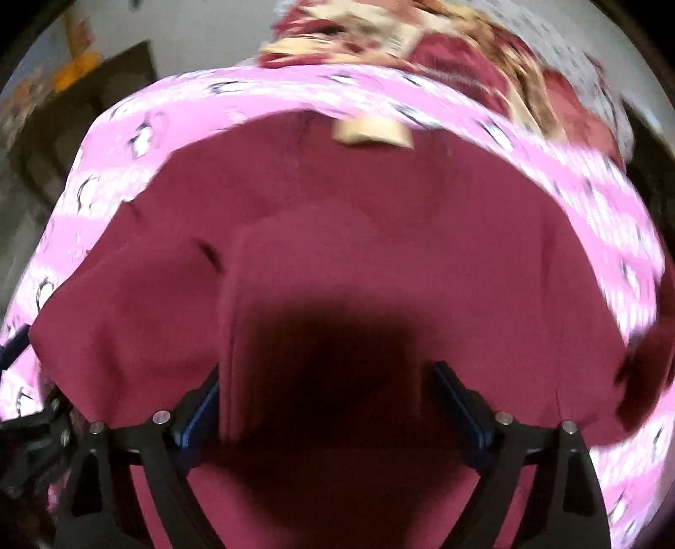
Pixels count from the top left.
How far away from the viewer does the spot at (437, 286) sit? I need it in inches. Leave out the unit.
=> 4.7
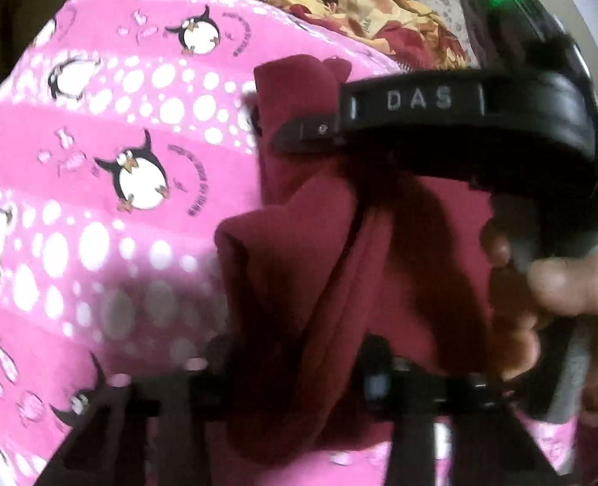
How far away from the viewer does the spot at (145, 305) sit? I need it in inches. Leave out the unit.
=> 4.3
